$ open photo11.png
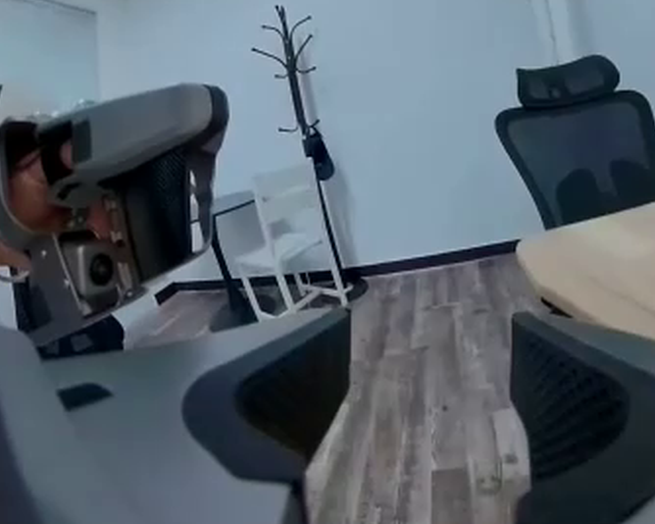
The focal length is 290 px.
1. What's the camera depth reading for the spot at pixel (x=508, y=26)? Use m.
1.05 m
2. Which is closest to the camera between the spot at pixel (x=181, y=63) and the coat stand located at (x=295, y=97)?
The coat stand located at (x=295, y=97)
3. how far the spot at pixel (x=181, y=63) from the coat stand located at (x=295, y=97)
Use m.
1.03 m
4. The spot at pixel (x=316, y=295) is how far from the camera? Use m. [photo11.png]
1.88 m
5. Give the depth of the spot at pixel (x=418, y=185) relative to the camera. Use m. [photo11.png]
1.63 m
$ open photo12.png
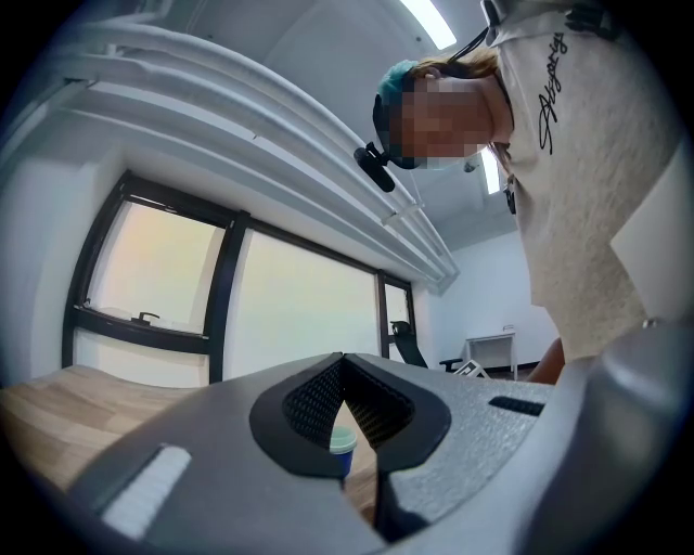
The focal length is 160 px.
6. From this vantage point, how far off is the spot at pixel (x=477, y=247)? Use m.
2.71 m
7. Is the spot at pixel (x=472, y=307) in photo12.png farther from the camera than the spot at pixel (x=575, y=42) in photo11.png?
Yes
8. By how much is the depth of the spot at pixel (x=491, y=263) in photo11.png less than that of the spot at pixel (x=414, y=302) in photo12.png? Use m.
0.89 m
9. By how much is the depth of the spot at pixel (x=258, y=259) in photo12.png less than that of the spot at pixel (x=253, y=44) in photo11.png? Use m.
0.44 m
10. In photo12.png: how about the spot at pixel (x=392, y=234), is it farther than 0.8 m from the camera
Yes
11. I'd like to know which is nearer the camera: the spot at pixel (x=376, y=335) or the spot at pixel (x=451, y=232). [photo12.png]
The spot at pixel (x=376, y=335)
